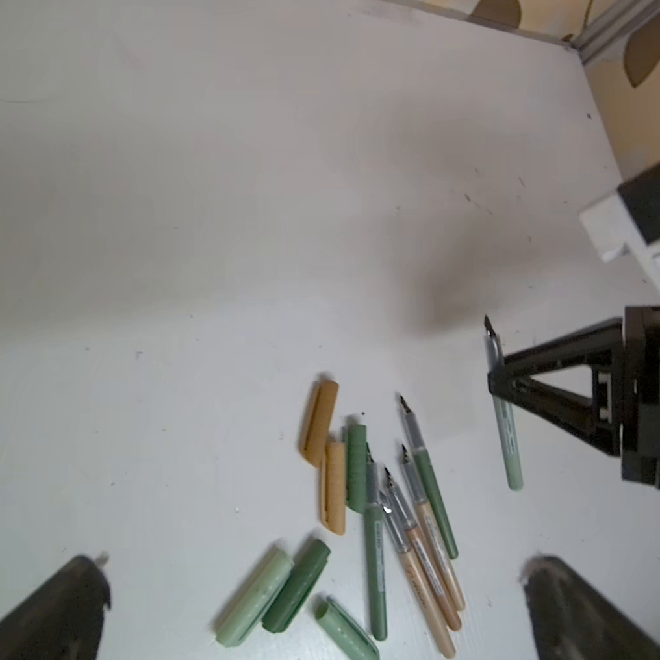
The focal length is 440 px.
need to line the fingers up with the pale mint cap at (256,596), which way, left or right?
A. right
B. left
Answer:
B
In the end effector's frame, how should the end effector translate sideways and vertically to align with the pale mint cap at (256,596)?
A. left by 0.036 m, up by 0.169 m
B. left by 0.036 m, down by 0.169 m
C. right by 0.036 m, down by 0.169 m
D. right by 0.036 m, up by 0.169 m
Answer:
B
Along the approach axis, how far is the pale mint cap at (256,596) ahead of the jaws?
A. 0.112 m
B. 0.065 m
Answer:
A
